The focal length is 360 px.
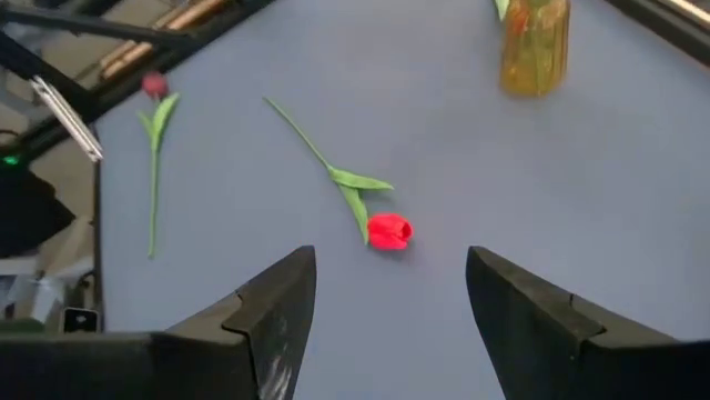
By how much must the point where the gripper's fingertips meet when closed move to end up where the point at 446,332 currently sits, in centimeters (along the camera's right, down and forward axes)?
(6.6, 9.7, 20.6)

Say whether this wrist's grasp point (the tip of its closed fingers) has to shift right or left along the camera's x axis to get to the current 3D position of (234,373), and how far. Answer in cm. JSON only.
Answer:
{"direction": "left", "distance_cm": 2.9}

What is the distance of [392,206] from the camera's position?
386 mm

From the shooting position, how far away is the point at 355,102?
1.532 feet

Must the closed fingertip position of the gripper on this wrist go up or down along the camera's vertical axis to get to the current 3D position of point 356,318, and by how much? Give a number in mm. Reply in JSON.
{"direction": "down", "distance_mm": 95}

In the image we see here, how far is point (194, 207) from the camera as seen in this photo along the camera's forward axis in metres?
0.488

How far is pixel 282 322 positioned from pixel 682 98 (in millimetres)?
423

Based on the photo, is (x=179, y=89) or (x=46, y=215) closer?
(x=179, y=89)

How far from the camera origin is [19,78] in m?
0.571

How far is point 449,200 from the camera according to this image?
0.366m

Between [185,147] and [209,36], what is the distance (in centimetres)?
23.2

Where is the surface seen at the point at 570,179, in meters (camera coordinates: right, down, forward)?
(0.197, -0.021, 0.333)

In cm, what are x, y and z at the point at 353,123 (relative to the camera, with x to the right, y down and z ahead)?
(-0.8, -9.8, 45.3)

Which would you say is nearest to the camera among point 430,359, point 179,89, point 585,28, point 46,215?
point 430,359

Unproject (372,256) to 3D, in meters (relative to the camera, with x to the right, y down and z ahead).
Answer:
(0.013, 0.056, 0.370)

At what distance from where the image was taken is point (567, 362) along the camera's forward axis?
2.41 inches

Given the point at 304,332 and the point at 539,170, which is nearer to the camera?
the point at 304,332

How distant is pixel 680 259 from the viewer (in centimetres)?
27.8

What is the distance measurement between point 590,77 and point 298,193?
13.49 inches

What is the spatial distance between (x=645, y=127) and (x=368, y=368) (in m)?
0.338

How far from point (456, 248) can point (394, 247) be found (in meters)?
0.060

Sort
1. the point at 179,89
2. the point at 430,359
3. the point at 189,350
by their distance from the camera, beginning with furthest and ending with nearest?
the point at 179,89
the point at 430,359
the point at 189,350

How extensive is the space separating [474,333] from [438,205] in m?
0.127

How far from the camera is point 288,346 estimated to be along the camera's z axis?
3.07 inches

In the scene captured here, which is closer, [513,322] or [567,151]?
[513,322]

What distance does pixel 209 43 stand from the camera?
648 millimetres

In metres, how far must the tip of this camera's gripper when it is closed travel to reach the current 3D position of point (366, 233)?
0.260
